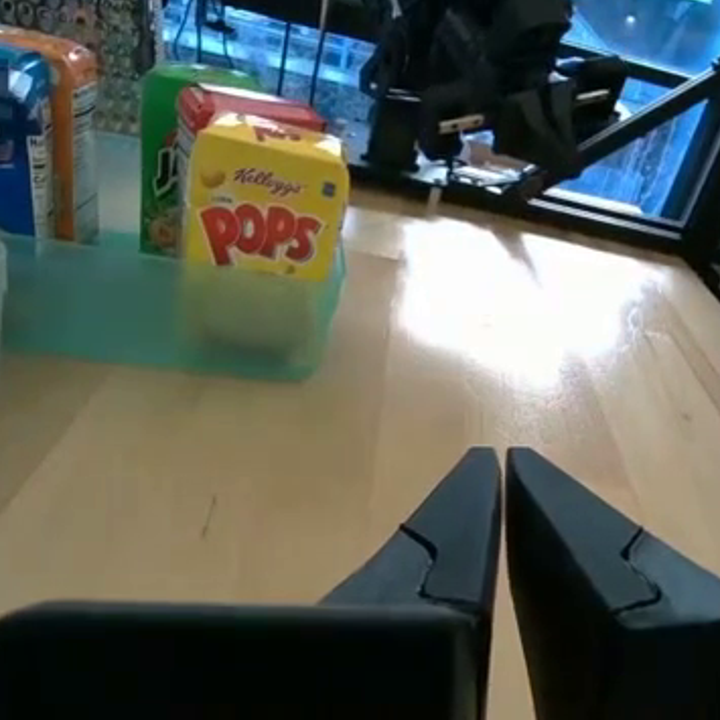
How wide does the yellow carton at 264,171 measure in cm? Return JSON. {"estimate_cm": 7.7}
